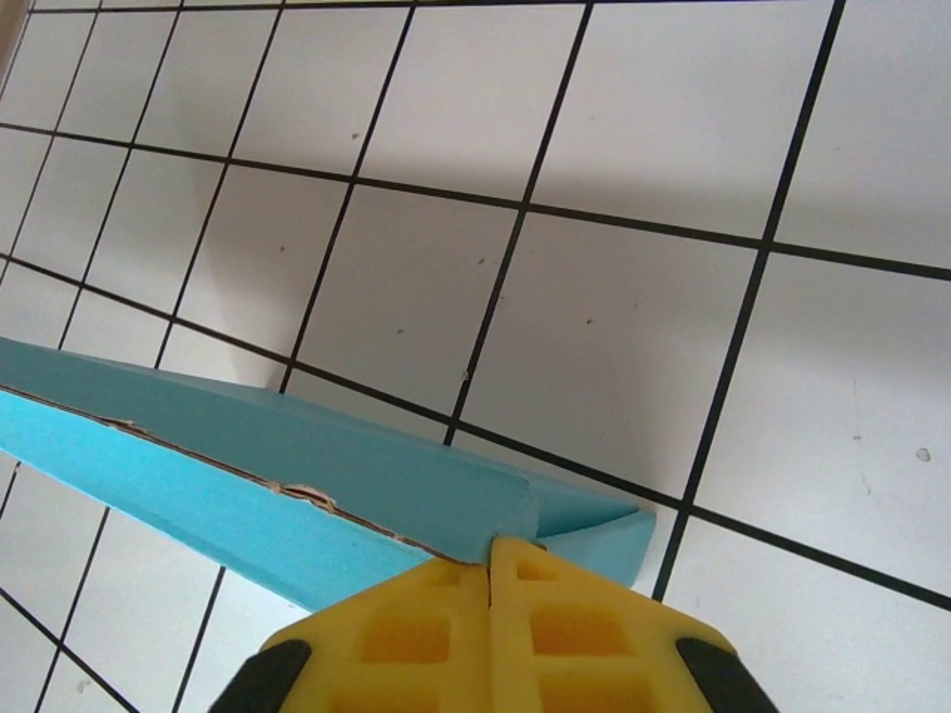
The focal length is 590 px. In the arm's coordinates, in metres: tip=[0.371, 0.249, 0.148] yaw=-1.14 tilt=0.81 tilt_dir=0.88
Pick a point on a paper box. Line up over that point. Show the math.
Paper box: at (318, 501)
Where the gripper would land: (631, 540)
Error right in the picture ≈ -0.032 m
Error up in the picture ≈ 0.012 m
Picture right, in the arm's axes = (cos(yaw), sin(yaw)) = (cos(-1.14), sin(-1.14)) = (0.418, -0.909)
Picture up, in the arm's axes = (-sin(yaw), cos(yaw)) = (0.909, 0.418)
Move = error right × picture right + error up × picture up = -0.032 × (0.418, -0.909) + 0.012 × (0.909, 0.418) = (-0.002, 0.034) m
Target = tip + move = (0.371, 0.249) + (-0.002, 0.034) = (0.369, 0.283) m
Distance to move = √((-0.002)² + 0.034²) = 0.034 m
Lined up before moving (within 0.02 m)? 0.034 ≥ 0.02, so no
